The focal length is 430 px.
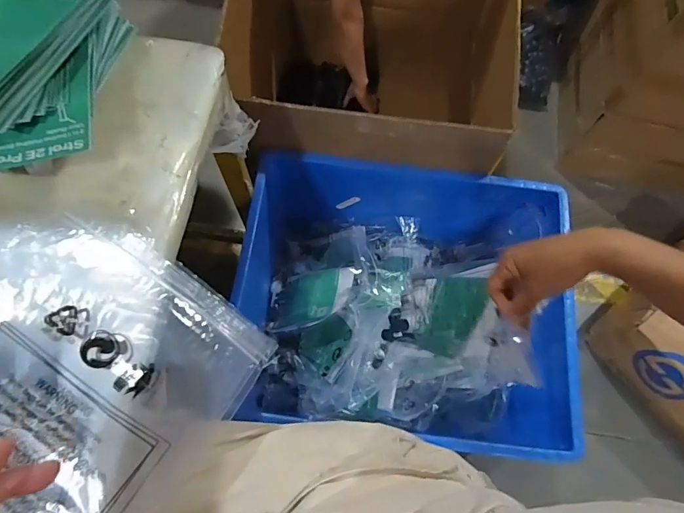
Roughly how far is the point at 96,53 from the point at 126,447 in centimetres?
37.8

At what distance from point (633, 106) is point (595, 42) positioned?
9.87 inches

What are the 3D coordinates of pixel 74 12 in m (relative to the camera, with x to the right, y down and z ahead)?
(-0.245, -0.224, 0.398)

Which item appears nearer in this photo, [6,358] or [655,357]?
[6,358]

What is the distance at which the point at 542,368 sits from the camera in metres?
0.777

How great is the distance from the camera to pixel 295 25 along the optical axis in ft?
3.939

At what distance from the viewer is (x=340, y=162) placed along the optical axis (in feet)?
2.899

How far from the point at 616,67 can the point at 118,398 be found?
4.045 feet

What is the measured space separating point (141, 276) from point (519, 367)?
0.397m

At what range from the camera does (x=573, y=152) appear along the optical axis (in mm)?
1241

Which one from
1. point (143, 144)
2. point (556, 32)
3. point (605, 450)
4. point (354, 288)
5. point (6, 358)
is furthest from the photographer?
point (556, 32)

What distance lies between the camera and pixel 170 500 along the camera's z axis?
15.20 inches

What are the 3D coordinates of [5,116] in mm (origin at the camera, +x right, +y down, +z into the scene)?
(-283, -118, 365)

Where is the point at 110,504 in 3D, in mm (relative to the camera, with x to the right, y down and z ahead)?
(-181, 194, 339)

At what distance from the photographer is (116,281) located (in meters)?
0.379

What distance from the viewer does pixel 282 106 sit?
71.9cm

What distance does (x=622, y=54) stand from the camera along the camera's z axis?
1027 mm

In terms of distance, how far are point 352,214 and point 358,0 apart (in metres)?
0.486

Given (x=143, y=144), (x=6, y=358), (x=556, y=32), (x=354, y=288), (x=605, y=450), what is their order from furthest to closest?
(x=556, y=32)
(x=605, y=450)
(x=354, y=288)
(x=143, y=144)
(x=6, y=358)

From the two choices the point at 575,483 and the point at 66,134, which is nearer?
the point at 66,134

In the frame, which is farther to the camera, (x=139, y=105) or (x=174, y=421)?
(x=139, y=105)

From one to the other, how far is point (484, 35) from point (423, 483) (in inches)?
40.22

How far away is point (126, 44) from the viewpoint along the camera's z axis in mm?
490
